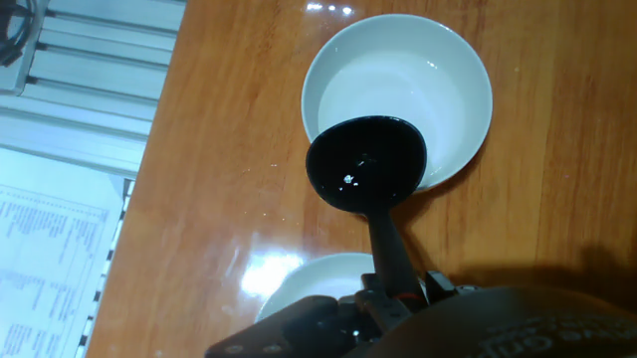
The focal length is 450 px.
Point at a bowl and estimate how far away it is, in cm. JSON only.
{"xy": [396, 69], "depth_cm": 49.7}
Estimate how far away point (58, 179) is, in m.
0.515
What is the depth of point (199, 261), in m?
0.485
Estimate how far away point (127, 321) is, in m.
0.475
